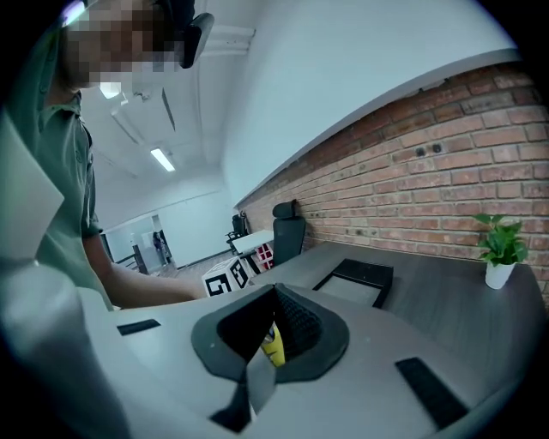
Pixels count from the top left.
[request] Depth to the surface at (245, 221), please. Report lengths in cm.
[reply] 333.3 centimeters.
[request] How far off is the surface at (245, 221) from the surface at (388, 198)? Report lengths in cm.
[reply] 313.5 centimeters.
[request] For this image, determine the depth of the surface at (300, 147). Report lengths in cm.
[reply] 70.2 centimeters.
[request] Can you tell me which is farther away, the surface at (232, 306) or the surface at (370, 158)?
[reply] The surface at (370, 158).
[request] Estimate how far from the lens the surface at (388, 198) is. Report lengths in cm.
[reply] 48.2 centimeters.
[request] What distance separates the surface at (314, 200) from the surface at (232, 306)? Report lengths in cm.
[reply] 96.1 centimeters.
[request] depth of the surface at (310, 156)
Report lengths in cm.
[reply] 83.7 centimeters.
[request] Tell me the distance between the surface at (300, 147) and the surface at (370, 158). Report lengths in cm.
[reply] 38.7 centimeters.
